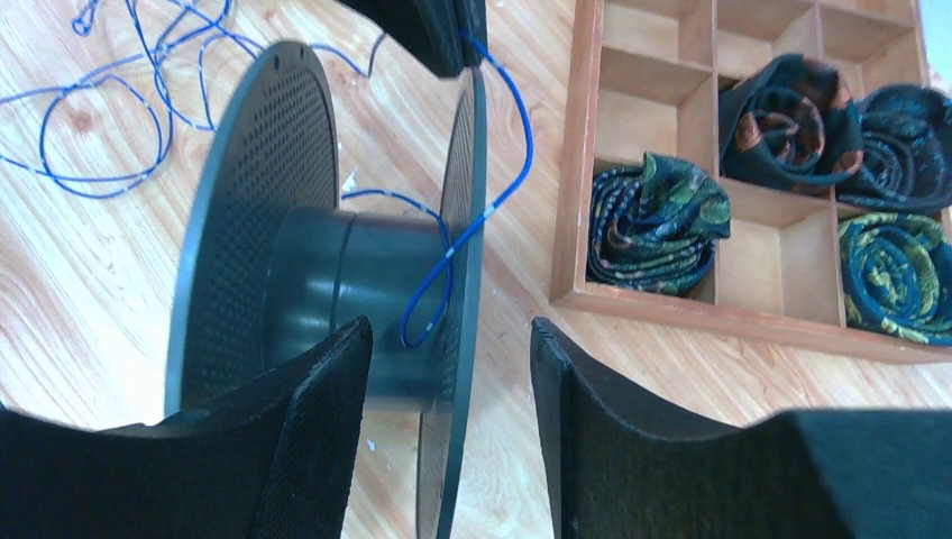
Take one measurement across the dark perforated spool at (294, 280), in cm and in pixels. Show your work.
Physical size ≈ 6.7 cm
Edges: (180, 264), (477, 307)
Size in pixels = √((477 - 180)² + (307 - 264)²) = 300 px
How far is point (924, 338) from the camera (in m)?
0.282
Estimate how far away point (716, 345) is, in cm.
33.1
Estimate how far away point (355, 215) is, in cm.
18.9
